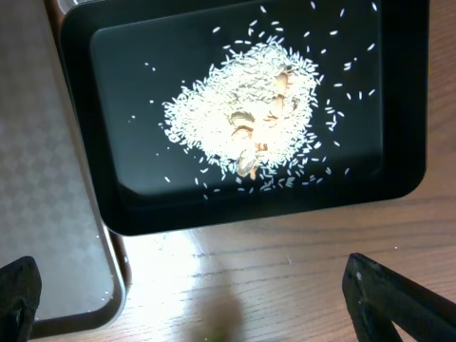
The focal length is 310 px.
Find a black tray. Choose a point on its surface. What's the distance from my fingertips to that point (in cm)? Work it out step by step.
Where the fingertips would meet: at (184, 282), depth ≈ 9.5 cm
Black tray: at (359, 180), depth ≈ 29.2 cm
Forward = object depth - fingertip depth = 29.2 - 9.5 = 19.7 cm
Right of the fingertips ≈ 16.6 cm
Down from the fingertips ≈ -2.4 cm
Total distance = √(forward² + right² + down²) = √(19.7² + 16.6² + (-2.4)²) = 25.9 cm
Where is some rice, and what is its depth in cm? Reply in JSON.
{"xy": [250, 114], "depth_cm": 27.2}
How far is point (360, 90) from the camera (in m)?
0.273
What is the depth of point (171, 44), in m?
0.267
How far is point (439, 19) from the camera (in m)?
0.262
